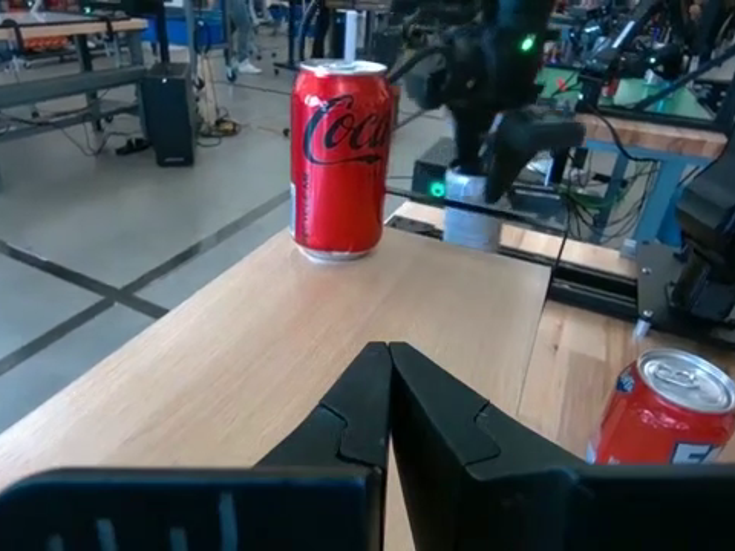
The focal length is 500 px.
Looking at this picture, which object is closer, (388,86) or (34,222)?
(388,86)

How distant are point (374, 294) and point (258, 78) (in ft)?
18.365

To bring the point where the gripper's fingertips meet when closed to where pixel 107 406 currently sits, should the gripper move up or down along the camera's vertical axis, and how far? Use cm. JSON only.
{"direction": "down", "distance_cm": 4.0}

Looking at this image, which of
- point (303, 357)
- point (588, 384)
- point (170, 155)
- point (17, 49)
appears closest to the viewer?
point (303, 357)

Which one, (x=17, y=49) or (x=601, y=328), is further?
(x=17, y=49)

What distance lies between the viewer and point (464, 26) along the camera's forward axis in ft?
1.288

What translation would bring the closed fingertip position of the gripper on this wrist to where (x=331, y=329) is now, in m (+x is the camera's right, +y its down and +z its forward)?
(-0.026, 0.011, 0.174)

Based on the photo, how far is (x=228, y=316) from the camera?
287 mm

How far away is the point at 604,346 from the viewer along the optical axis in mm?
533

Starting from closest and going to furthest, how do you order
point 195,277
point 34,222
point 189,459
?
1. point 189,459
2. point 195,277
3. point 34,222

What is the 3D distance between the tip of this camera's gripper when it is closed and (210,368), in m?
0.165

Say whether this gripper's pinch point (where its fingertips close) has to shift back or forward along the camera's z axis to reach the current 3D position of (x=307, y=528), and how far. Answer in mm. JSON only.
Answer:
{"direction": "back", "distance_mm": 74}

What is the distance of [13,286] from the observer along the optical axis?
6.528ft

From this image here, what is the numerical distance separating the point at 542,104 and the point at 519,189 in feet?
7.385

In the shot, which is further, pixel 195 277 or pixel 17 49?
pixel 17 49

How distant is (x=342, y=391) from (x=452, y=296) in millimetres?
251

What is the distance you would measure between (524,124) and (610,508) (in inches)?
14.36

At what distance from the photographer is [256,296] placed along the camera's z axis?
1.003 feet

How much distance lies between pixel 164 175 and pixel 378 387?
11.123ft

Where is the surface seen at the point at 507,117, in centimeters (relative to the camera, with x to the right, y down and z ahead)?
(10.5, -11.9, 37.9)

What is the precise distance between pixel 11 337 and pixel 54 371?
29.1 cm

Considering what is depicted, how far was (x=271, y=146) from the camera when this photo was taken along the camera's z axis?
376.3cm

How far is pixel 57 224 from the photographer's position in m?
2.472

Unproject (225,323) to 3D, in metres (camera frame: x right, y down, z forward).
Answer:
(-0.081, 0.028, 0.280)

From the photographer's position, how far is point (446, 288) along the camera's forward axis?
33.0 cm

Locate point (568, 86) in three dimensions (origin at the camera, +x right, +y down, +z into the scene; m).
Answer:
(0.637, -0.600, 1.600)

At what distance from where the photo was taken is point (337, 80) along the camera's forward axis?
257mm
